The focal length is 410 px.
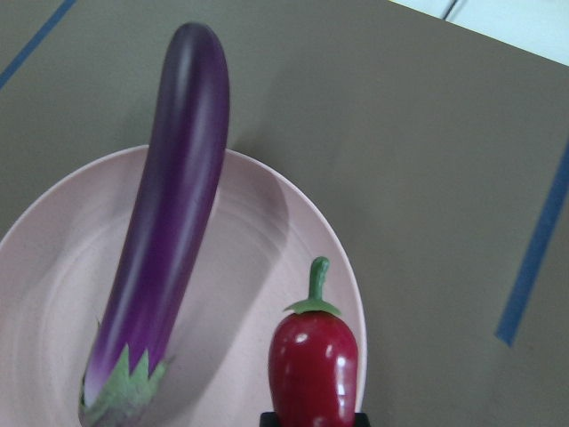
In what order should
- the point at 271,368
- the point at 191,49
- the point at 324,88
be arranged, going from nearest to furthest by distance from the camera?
the point at 271,368 < the point at 191,49 < the point at 324,88

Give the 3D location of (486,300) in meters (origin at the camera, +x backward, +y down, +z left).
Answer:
(-0.243, 0.050, -0.119)

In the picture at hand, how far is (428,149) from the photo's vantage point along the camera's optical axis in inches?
10.88

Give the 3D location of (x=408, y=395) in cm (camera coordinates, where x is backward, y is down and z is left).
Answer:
(-23.0, 10.0, -6.9)

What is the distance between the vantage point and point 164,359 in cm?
22.6

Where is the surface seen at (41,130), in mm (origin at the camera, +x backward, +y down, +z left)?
(-311, -65, 184)

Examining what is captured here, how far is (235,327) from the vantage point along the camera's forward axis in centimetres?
24.4

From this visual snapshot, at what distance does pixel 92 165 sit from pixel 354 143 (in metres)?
0.17

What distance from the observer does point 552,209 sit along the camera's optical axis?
0.840 feet

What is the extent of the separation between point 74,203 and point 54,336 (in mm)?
83

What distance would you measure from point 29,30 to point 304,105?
0.803ft

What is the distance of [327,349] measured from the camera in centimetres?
13.0

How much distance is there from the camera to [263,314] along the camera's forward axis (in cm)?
24.5

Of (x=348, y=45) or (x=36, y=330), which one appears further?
(x=348, y=45)

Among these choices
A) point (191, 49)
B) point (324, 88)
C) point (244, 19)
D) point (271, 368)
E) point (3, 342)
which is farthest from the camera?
point (244, 19)

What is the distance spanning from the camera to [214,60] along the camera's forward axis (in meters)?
0.23

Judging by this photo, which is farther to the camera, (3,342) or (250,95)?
(250,95)

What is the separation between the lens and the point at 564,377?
226 millimetres

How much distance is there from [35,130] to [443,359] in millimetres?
324

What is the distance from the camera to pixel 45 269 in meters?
0.26

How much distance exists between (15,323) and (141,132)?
0.489 feet

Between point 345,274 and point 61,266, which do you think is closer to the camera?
point 345,274

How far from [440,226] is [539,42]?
173 mm
